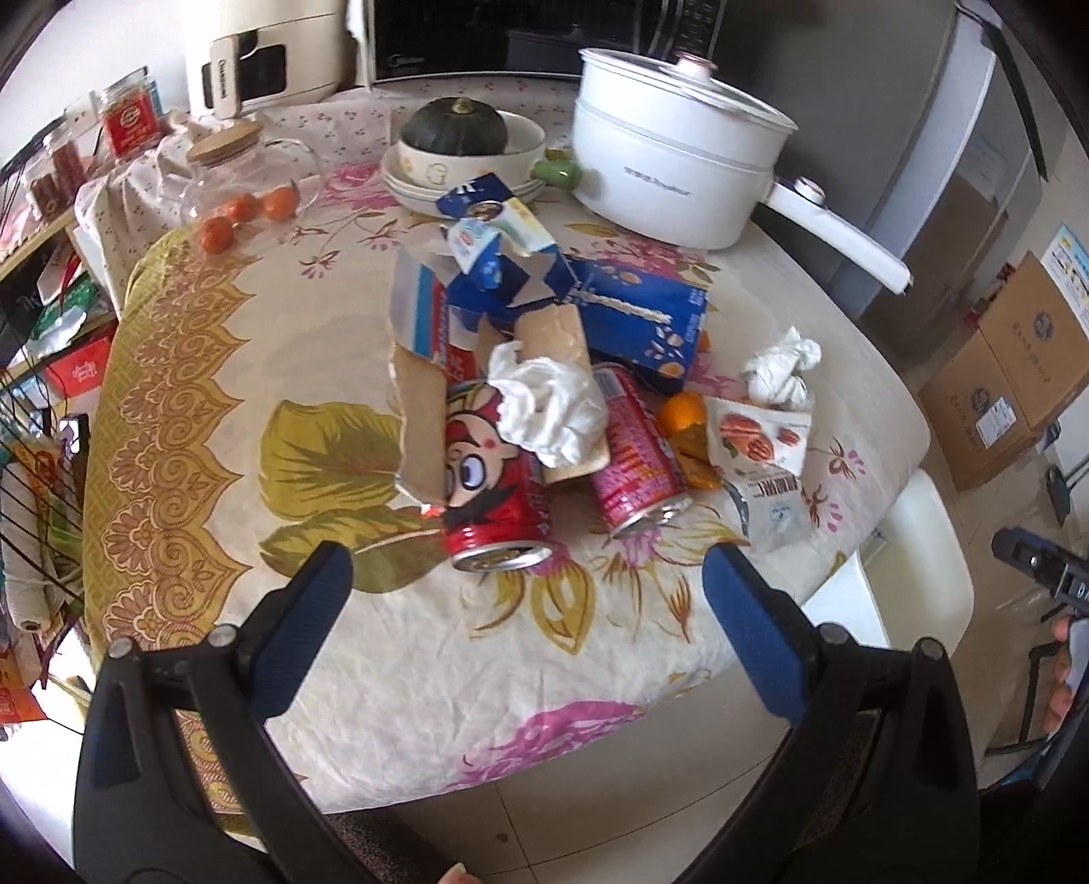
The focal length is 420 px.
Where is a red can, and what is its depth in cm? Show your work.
Position in the image: (497, 520)
Endpoints: (446, 480), (541, 470)
Apparent span = √((541 − 446)² + (480 − 470)²) = 96 px
True span ≈ 4.3 cm
Depth = focal length × true span / apparent span = 420 × 4.3 / 96 = 18.8 cm
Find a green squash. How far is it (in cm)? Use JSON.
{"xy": [451, 127], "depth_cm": 30.2}
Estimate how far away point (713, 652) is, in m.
0.190
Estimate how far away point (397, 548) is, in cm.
20.8
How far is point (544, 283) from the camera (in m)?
0.245
